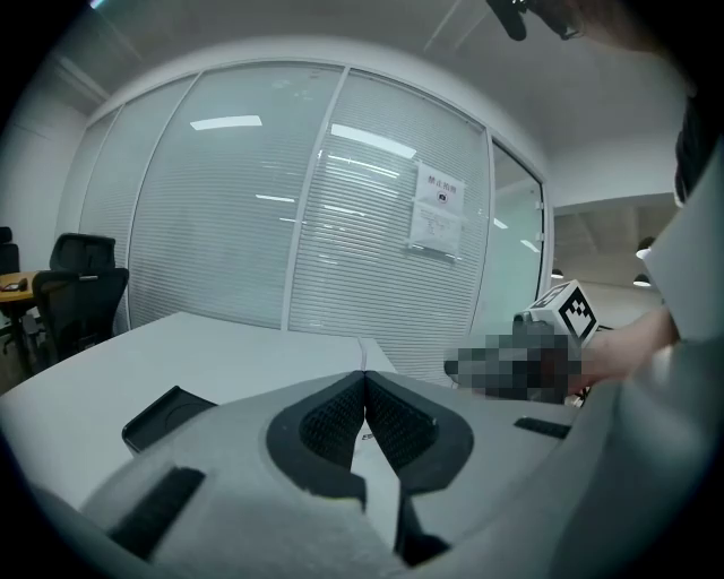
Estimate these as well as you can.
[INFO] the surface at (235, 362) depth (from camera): 42.0 centimetres.
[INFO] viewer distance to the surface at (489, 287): 99.9 centimetres.
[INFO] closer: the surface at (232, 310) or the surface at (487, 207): The surface at (232, 310).
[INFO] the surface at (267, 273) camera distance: 70.6 centimetres.
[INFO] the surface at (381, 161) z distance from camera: 75.4 centimetres.
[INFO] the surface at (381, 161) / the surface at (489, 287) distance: 102.6 centimetres.
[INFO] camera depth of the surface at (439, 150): 81.7 centimetres.
